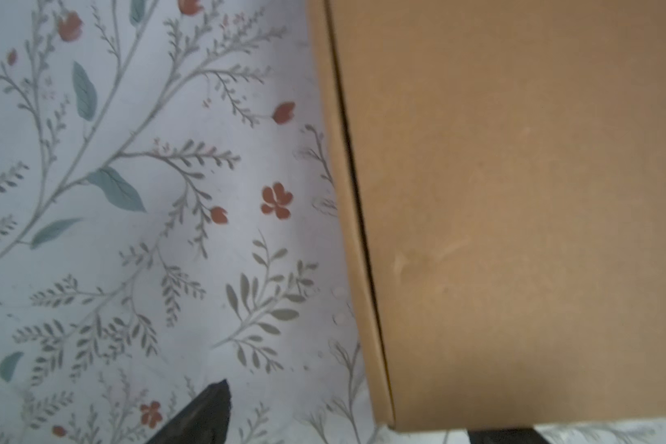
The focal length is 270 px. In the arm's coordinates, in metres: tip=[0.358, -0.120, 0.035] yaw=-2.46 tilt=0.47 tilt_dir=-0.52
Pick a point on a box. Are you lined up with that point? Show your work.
Box: pixel (550, 213)
Spot straight below the gripper: (362, 360)
Gap right in the picture ≈ 0.054 m
Gap up in the picture ≈ 0.058 m
Picture right, in the arm's axes = (cos(yaw), sin(yaw)) = (cos(-2.46), sin(-2.46)) = (-0.777, -0.630)
Picture up, in the arm's axes = (-sin(yaw), cos(yaw)) = (0.630, -0.777)
Move = gap right × picture right + gap up × picture up = 0.054 × (-0.777, -0.630) + 0.058 × (0.630, -0.777) = (-0.005, -0.079) m
Goal = tip + move = (0.358, -0.120) + (-0.005, -0.079) = (0.353, -0.199) m
Length of the move = √((-0.005)² + (-0.079)²) = 0.079 m
Lined up (within 0.02 m)? 0.079 ≥ 0.02, so no
